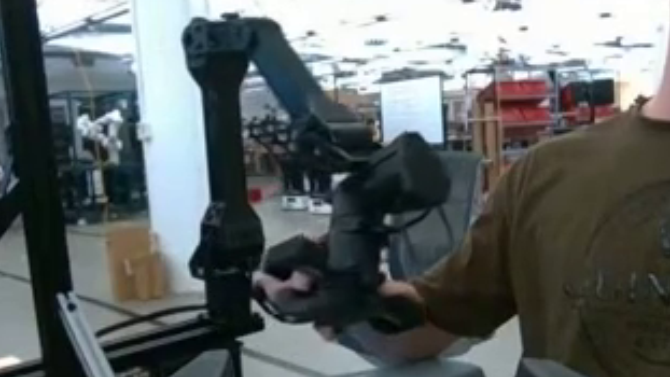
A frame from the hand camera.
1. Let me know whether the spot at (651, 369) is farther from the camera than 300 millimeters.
yes
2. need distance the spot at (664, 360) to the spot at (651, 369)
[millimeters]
13 millimeters
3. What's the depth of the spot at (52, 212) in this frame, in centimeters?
74.8 centimeters
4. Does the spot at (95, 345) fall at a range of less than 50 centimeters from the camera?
no
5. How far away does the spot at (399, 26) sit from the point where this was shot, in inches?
199.0 inches
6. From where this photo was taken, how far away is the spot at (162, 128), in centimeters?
409.1 centimeters
